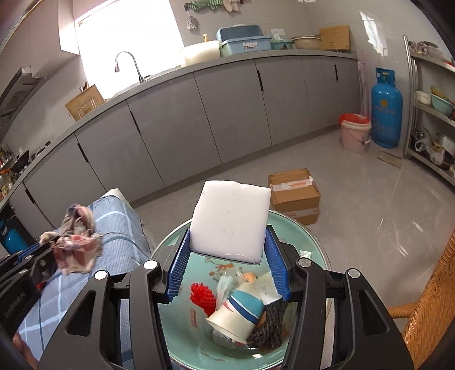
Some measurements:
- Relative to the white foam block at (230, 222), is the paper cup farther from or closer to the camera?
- farther
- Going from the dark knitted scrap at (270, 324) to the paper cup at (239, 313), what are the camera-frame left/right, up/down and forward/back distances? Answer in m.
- left: 0.044m, up: 0.021m, forward: 0.009m
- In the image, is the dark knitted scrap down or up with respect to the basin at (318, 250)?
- down
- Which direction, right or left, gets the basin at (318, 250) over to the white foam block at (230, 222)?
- left
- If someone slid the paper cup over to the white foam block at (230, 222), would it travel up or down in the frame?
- up
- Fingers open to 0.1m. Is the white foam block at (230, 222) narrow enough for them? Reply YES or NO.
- YES
